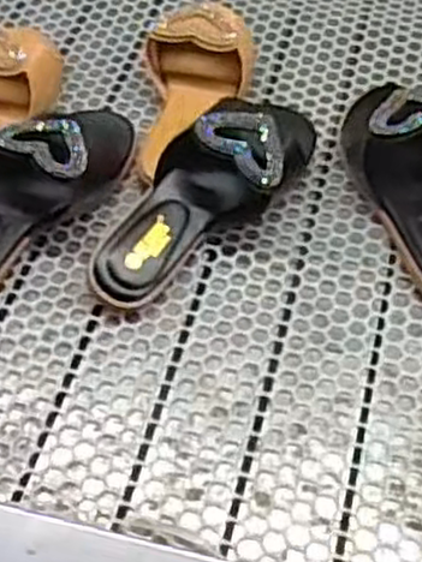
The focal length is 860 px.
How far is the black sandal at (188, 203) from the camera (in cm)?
63.7
